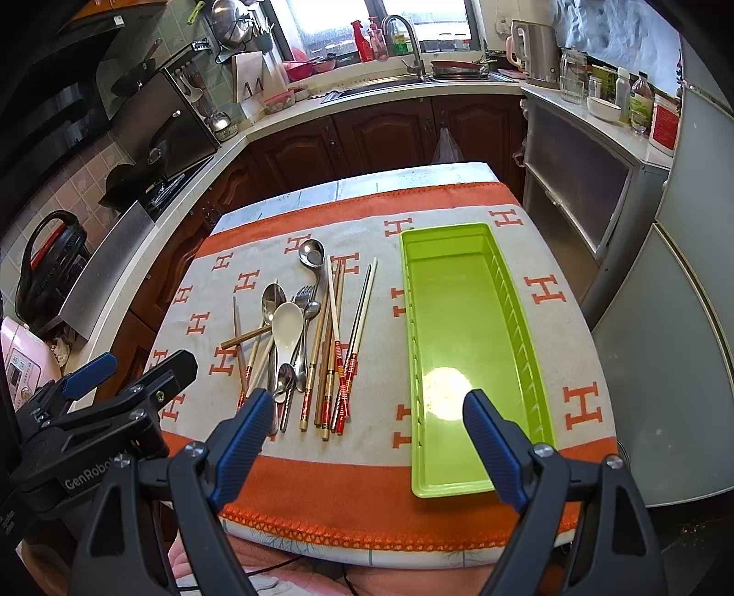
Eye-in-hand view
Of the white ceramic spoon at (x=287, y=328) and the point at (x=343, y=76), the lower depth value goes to the white ceramic spoon at (x=287, y=328).
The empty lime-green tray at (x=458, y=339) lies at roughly 0.290 metres from the camera.
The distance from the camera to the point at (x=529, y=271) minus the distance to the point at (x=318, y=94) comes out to -0.716 metres.
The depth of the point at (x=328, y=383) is 0.294 metres.
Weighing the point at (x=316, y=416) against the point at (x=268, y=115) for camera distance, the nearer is the point at (x=316, y=416).
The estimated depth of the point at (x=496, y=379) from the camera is 0.254 metres.
